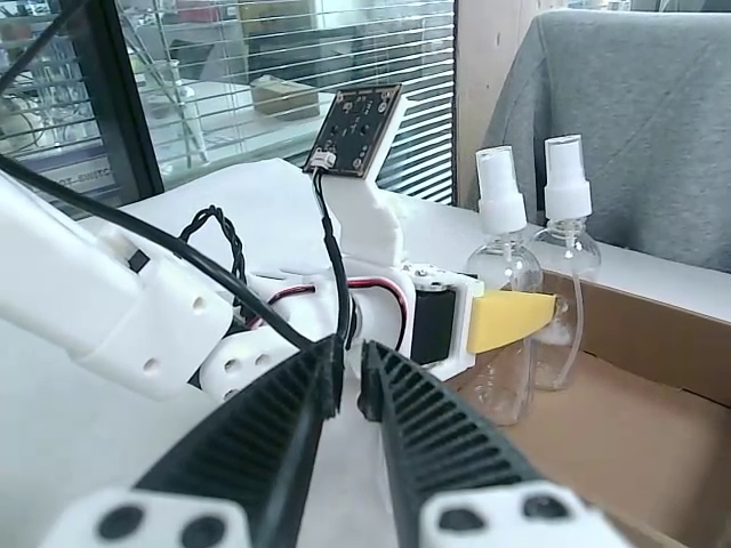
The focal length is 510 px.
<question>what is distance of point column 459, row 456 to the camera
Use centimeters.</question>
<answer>9.4 cm</answer>
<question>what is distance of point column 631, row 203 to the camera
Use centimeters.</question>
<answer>53.6 cm</answer>
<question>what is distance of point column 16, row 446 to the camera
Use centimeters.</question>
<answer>31.9 cm</answer>
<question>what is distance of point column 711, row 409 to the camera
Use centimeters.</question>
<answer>31.1 cm</answer>
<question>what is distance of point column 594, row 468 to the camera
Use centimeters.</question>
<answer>27.5 cm</answer>
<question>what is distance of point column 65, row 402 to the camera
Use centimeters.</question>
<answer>35.6 cm</answer>
